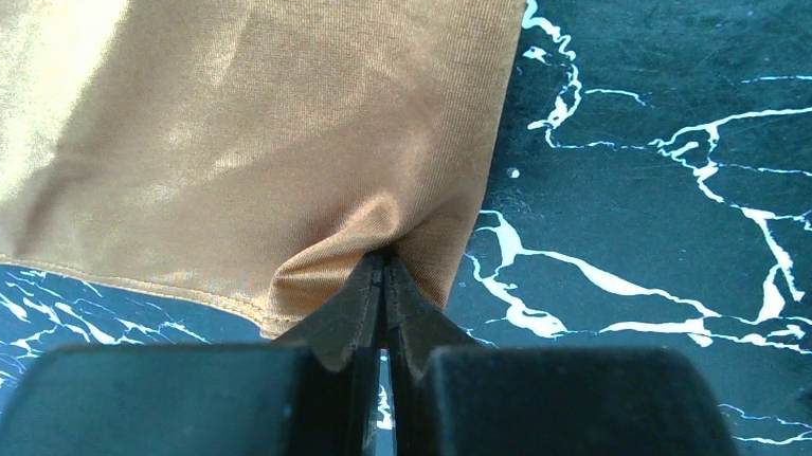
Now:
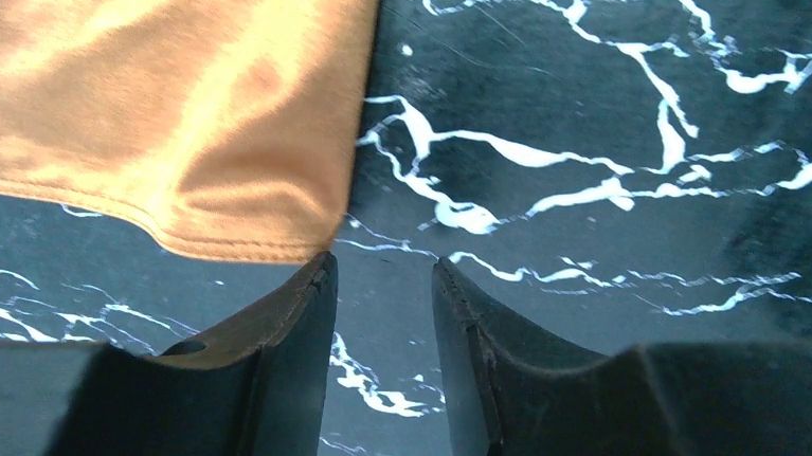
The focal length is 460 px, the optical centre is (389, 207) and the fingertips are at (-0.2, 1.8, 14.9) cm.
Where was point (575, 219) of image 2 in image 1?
[647, 343]
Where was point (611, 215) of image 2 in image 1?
[685, 347]
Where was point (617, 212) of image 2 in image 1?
[693, 346]
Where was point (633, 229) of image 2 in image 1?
[705, 363]
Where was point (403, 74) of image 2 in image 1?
[506, 194]
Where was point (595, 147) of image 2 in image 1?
[688, 290]
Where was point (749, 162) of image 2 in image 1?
out of view
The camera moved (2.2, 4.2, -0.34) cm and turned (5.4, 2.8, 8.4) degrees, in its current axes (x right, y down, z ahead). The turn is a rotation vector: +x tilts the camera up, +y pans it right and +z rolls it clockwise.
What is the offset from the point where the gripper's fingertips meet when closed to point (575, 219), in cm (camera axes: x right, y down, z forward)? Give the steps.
In image 1: (647, 343)
Lens distortion: small
Without the rotation = (647, 343) rotated by (-5.4, -2.8, -8.4) degrees = (645, 349)
Shift in y = 349 - 219 = 130 px
Pixels from centre = 349 - 207 = 142 px
Depth = (focal length * move down - pixels from centre * move ahead) / shift = (460 * 4.2 - 142 * (-0.34)) / 130 = (1932 - (-48.28)) / 130 = 1980.28 / 130 = 15.2 cm
Right of the camera = (x - centre x) * depth / focal length = (575 - 389) * 15.2 / 460 = 6.1 cm
Down from the camera = (y - centre y) * depth / focal length = (219 - 207) * 15.2 / 460 = 0.4 cm
Offset = (right, down, depth) - fingertips = (6.1, 0.4, 15.2) - (-0.2, 1.8, 14.9) = (6.3, -1.4, 0.3) cm
Is that point where the fingertips would close? no
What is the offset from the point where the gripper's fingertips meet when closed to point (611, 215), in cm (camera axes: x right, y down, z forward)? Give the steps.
In image 1: (685, 347)
Lens distortion: small
Without the rotation = (685, 347) rotated by (-5.4, -2.8, -8.4) degrees = (682, 347)
Shift in y = 347 - 215 = 132 px
Pixels from centre = 347 - 207 = 140 px
Depth = (focal length * move down - pixels from centre * move ahead) / shift = (460 * 4.2 - 140 * (-0.34)) / 132 = (1932 - (-47.6)) / 132 = 1979.6 / 132 = 15.0 cm
Right of the camera = (x - centre x) * depth / focal length = (611 - 389) * 15.0 / 460 = 7.2 cm
Down from the camera = (y - centre y) * depth / focal length = (215 - 207) * 15.0 / 460 = 0.3 cm
Offset = (right, down, depth) - fingertips = (7.2, 0.3, 15.0) - (-0.2, 1.8, 14.9) = (7.4, -1.5, 0.1) cm
Is that point where the fingertips would close? no
